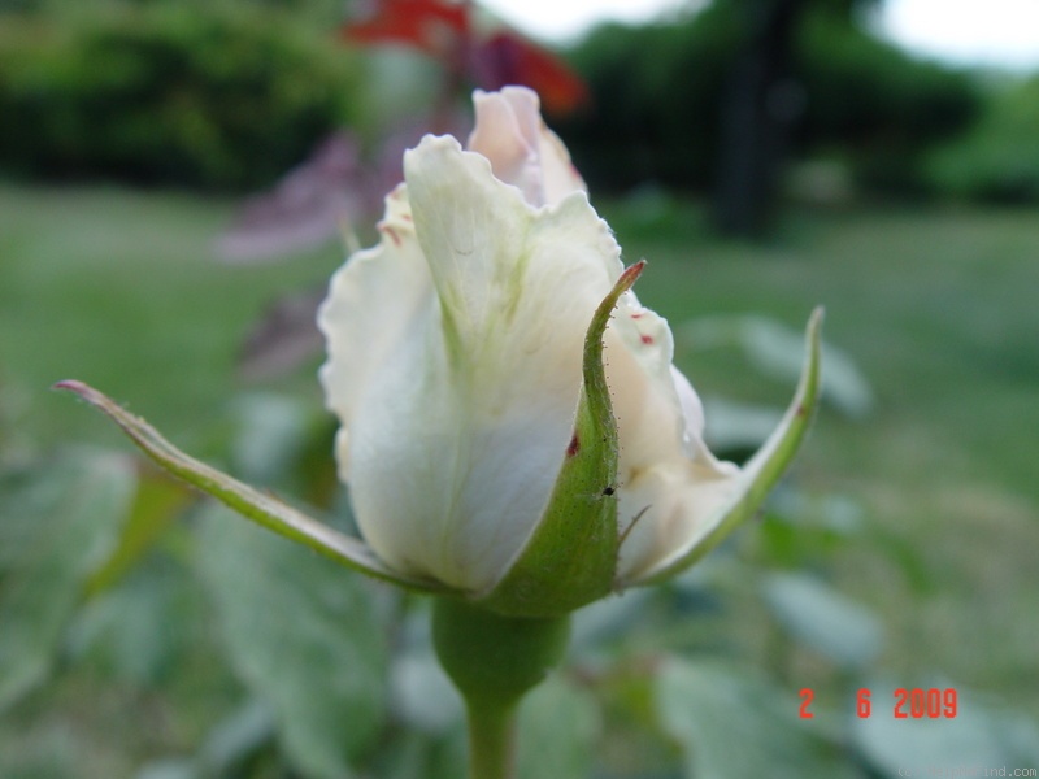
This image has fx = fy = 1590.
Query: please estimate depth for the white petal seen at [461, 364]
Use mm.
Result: 115 millimetres
